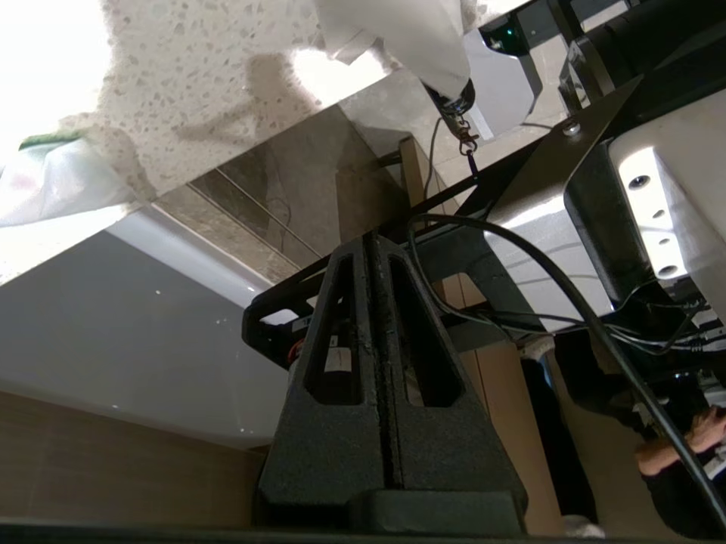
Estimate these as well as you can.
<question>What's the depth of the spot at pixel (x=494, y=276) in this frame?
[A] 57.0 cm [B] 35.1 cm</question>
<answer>[B]</answer>
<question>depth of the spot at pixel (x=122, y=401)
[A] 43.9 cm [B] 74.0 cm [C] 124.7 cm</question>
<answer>[C]</answer>
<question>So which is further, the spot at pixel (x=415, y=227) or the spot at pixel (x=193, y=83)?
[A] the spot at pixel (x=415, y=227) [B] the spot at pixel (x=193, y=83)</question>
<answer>[A]</answer>
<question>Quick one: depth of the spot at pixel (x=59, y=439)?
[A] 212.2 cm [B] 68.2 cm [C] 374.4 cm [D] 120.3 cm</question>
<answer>[D]</answer>
